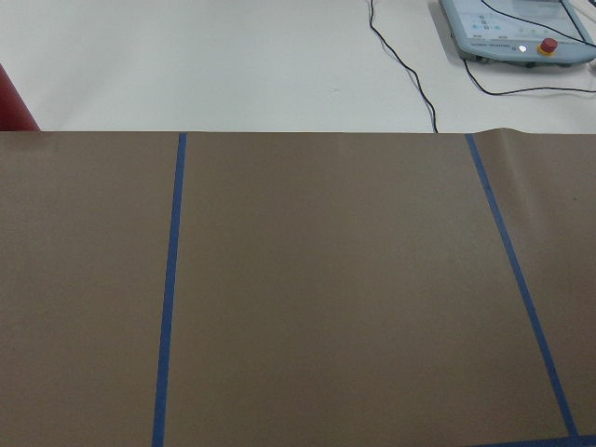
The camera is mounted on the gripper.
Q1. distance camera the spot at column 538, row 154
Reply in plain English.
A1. Roughly 612 mm.

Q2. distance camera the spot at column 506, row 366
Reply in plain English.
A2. Roughly 455 mm.

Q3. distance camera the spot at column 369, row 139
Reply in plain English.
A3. Roughly 599 mm.

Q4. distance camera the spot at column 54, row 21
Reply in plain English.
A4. Roughly 816 mm.

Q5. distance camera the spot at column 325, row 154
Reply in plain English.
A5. Roughly 579 mm.

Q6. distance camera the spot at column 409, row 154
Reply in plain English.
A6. Roughly 592 mm.

